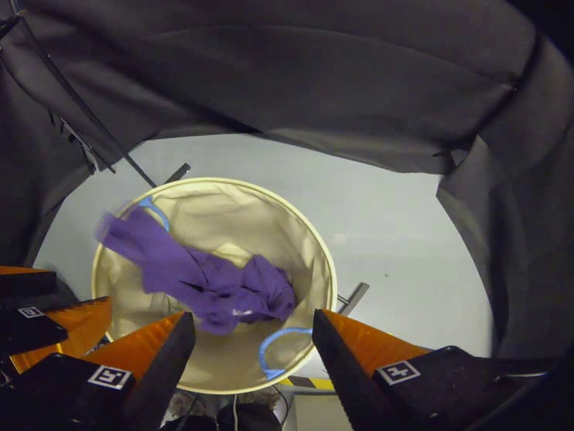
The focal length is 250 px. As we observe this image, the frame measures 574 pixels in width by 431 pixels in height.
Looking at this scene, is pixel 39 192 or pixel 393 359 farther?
pixel 39 192

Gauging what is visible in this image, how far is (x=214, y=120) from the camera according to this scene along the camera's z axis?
33.72 inches

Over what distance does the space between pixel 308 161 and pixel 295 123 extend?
6.63 inches

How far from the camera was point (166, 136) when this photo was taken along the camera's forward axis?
37.20 inches

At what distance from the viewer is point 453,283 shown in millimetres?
728

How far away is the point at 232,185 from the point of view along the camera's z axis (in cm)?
39.0

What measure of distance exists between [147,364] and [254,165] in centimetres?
85.9

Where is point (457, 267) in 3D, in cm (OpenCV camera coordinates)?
(64.8, 21.9, 75.1)

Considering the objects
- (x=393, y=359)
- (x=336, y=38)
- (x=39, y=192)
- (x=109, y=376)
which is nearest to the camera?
(x=109, y=376)

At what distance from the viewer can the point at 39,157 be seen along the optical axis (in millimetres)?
694

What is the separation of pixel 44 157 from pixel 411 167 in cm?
164.6

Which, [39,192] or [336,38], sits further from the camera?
[39,192]

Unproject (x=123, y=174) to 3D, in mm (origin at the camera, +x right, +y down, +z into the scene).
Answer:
(-753, -218, 956)

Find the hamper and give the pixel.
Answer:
(294, 226)

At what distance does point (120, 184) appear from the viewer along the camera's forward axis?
3.062 feet

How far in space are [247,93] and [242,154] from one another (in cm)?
28.2

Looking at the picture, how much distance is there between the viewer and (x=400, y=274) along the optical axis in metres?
0.74

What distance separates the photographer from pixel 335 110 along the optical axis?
0.72 metres
